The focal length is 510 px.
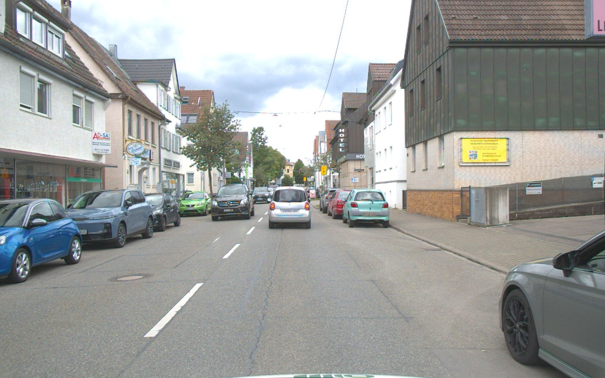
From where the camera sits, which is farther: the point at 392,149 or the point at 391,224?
the point at 392,149

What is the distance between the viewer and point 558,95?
809 inches

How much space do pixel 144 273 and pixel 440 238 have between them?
920 cm

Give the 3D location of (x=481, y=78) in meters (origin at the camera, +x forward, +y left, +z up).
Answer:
(20.48, -7.03, 4.12)

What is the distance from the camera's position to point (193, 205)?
98.5ft

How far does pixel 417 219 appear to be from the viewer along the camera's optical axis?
23141 mm

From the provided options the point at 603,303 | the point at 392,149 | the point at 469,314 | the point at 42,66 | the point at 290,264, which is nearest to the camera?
the point at 603,303

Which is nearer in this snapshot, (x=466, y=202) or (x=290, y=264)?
(x=290, y=264)

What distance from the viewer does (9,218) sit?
10909 millimetres

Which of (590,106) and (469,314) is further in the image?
(590,106)

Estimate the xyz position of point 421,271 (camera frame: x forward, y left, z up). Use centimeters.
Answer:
(988, -221, -158)

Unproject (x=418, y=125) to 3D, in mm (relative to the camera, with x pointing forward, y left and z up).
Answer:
(25647, -5616, 2913)

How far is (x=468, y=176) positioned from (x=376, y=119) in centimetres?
1918

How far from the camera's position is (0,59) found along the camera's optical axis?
16.3 meters

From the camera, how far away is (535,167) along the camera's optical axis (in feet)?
67.4

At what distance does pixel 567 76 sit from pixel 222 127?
2436cm

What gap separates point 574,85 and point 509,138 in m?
3.38

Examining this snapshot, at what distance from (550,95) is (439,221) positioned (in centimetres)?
656

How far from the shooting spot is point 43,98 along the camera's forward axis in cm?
1960

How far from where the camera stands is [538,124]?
20.5 meters

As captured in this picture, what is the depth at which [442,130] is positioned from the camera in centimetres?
2177

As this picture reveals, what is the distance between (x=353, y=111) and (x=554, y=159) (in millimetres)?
39352

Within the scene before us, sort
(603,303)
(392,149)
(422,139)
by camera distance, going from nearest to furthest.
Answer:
1. (603,303)
2. (422,139)
3. (392,149)
